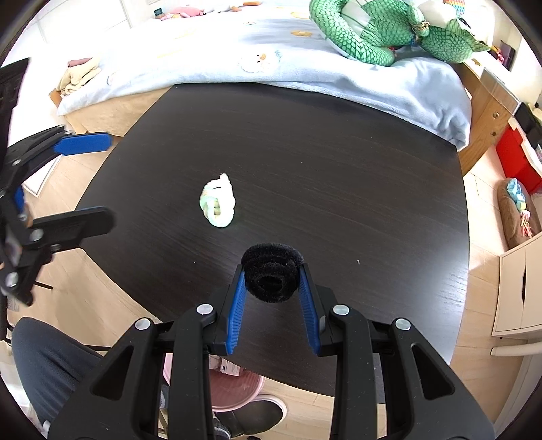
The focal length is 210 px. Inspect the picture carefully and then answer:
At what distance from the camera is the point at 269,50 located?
30.5 centimetres

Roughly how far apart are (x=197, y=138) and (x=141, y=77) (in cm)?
37.1

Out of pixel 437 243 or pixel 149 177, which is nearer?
pixel 437 243

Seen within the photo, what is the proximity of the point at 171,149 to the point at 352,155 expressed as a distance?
250mm

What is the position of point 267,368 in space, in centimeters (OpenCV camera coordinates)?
(-0.3, 13.1, 15.0)

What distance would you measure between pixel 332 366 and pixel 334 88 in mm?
378

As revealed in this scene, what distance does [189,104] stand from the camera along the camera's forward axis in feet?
1.044

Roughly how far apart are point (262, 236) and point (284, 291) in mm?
96

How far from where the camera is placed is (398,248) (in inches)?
7.28

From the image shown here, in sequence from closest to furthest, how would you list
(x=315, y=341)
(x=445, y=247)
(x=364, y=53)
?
1. (x=315, y=341)
2. (x=445, y=247)
3. (x=364, y=53)

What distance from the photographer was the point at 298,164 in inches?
9.31

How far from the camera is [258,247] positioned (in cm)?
11.2

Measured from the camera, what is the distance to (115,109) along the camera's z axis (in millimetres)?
516

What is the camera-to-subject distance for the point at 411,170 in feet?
0.735

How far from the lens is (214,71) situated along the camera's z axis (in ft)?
1.063

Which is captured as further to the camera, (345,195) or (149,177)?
(149,177)

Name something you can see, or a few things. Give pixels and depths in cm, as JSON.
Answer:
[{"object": "black fuzzy roll", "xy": [271, 278], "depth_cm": 11.3}, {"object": "pink bin", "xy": [237, 389], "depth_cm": 33.5}]

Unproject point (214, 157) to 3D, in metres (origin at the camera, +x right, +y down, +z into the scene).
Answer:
(-0.072, -0.079, 0.252)
